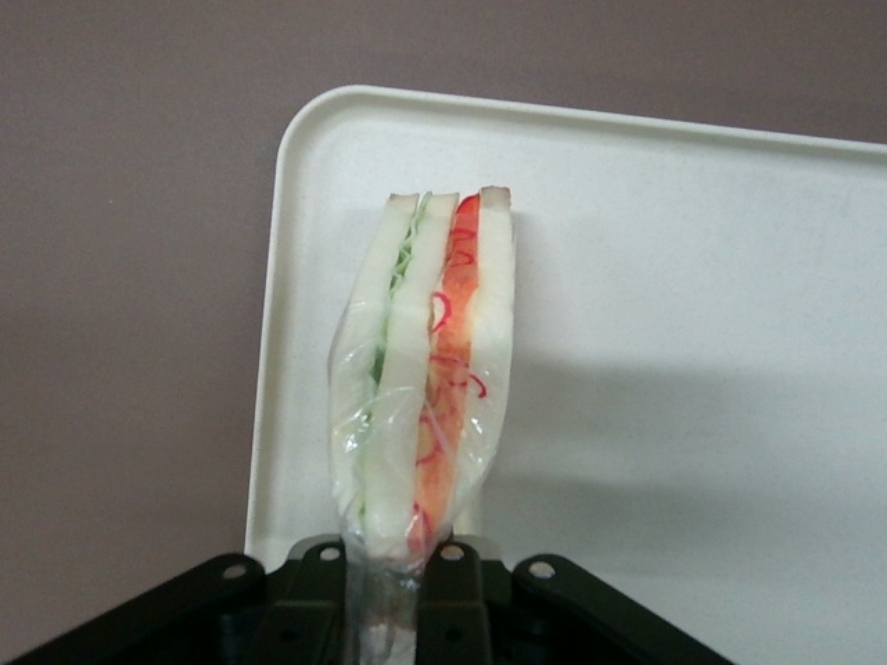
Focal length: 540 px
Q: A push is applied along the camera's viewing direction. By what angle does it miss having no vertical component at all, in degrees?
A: 82
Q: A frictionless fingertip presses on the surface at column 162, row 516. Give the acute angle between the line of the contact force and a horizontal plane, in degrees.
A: 90
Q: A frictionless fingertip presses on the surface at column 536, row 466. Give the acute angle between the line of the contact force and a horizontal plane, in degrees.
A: 89
